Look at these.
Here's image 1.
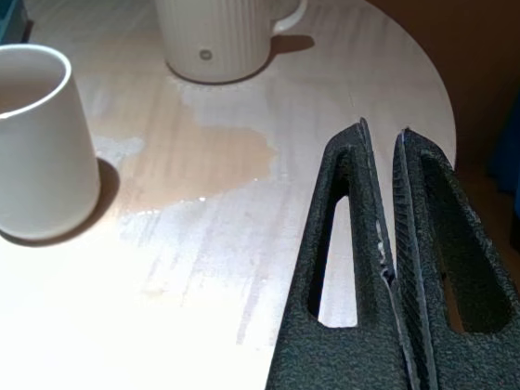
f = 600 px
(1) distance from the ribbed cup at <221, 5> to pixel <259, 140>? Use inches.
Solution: 4.3 in
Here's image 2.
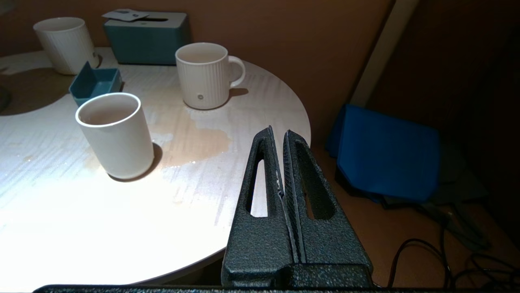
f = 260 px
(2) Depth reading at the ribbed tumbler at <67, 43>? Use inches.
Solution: 21.5 in
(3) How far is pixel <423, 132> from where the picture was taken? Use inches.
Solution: 29.8 in
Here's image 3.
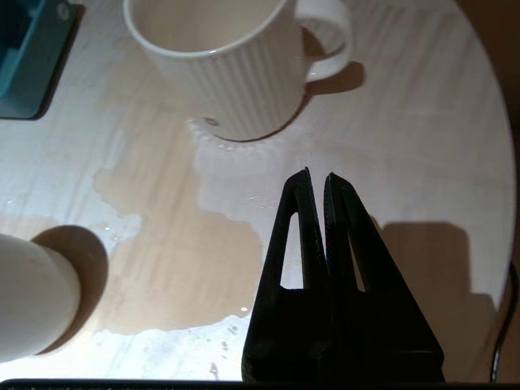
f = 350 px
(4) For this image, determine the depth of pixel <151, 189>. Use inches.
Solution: 10.5 in
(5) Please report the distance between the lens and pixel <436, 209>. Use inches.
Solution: 8.6 in
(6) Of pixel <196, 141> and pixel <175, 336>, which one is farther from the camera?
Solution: pixel <196, 141>
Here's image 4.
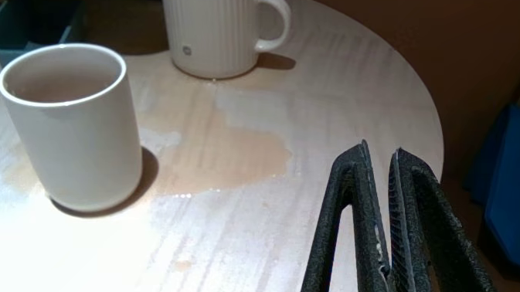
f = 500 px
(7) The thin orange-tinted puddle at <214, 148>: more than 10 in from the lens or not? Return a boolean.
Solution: true
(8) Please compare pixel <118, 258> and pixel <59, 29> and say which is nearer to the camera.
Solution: pixel <118, 258>
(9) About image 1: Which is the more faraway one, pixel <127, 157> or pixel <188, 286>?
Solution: pixel <127, 157>
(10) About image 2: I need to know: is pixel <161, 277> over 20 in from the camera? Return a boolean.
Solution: false
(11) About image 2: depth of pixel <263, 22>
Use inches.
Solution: 27.2 in
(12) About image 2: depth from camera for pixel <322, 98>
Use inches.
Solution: 34.1 in
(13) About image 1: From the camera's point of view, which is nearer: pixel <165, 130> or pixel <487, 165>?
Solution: pixel <165, 130>
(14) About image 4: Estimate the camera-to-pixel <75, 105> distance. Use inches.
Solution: 12.8 in
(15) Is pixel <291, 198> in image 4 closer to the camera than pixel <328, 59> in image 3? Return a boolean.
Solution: false
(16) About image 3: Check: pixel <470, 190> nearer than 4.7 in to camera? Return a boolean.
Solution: false
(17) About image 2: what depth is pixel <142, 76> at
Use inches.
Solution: 23.8 in
